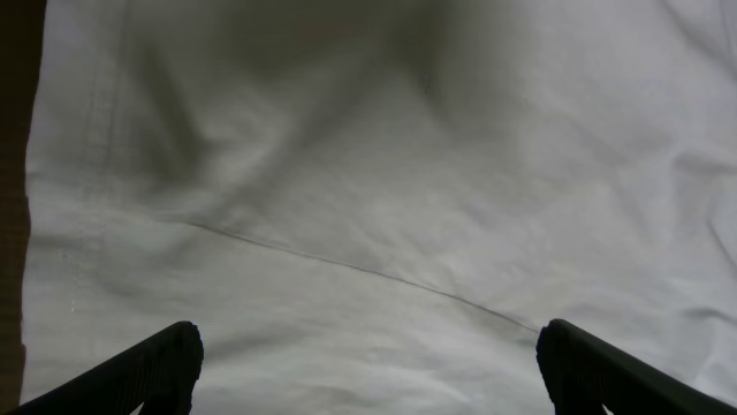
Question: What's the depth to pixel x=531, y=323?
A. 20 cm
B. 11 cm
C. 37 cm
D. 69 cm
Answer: A

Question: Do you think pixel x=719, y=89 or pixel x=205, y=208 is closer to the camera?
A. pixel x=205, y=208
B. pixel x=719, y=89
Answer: A

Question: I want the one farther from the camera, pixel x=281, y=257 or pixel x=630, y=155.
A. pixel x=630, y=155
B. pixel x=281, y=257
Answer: A

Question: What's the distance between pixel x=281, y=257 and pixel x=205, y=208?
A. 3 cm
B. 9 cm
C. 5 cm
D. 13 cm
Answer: A

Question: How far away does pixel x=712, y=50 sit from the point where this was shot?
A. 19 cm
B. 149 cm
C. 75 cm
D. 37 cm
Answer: A

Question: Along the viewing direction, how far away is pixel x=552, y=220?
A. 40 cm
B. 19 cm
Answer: B

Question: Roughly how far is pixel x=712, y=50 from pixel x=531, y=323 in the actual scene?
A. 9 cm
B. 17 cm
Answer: B

